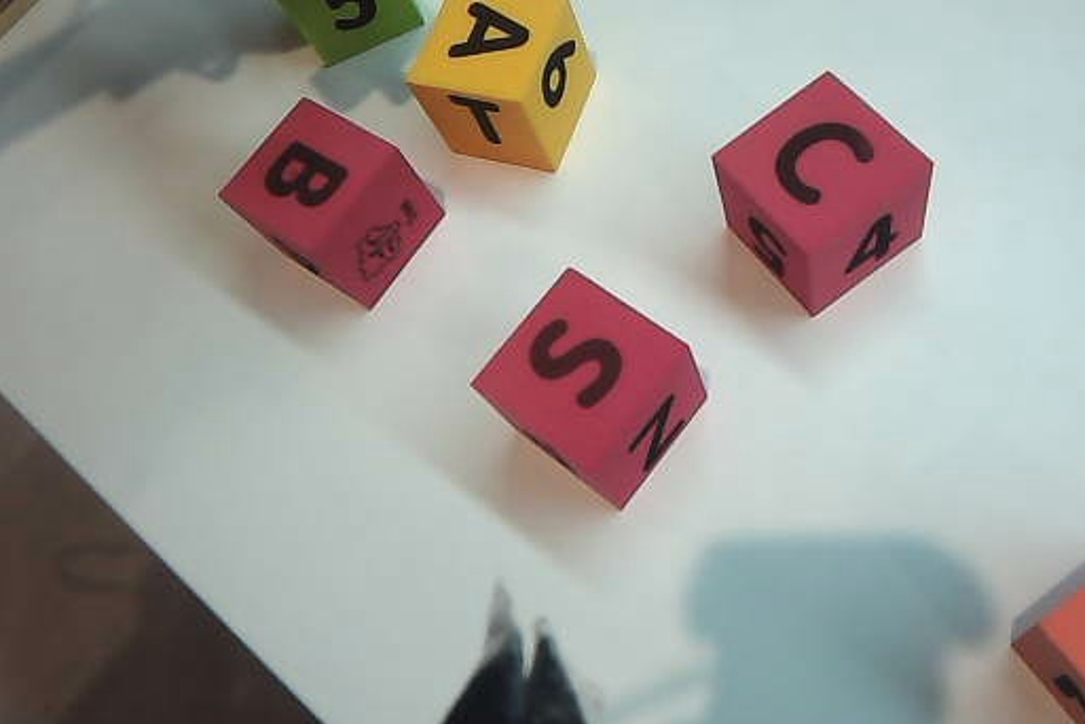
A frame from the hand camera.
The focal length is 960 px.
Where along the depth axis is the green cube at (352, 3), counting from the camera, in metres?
0.422 m or so.

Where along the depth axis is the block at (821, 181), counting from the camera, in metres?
0.310 m or so.

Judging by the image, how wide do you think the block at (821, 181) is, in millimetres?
Approximately 66 mm.

